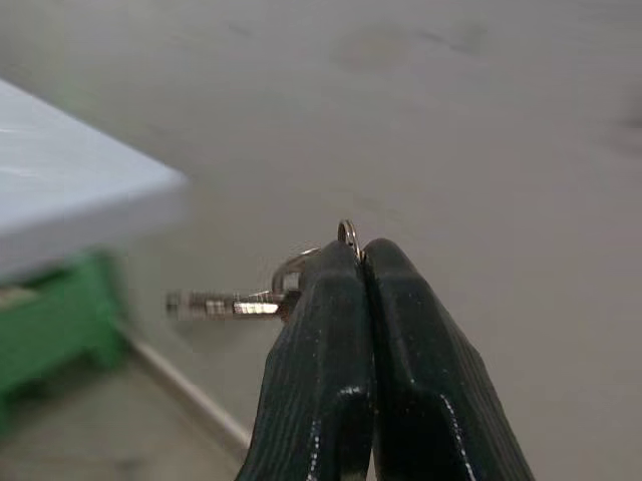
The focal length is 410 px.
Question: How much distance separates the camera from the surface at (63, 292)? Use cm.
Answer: Roughly 87.2 centimetres

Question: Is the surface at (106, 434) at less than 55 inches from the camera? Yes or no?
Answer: Yes

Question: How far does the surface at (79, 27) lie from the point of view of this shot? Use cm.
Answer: Roughly 85.0 centimetres

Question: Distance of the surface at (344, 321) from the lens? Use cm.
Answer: Roughly 6.5 centimetres

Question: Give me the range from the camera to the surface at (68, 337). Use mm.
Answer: Roughly 918 millimetres

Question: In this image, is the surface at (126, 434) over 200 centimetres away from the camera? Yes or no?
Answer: No

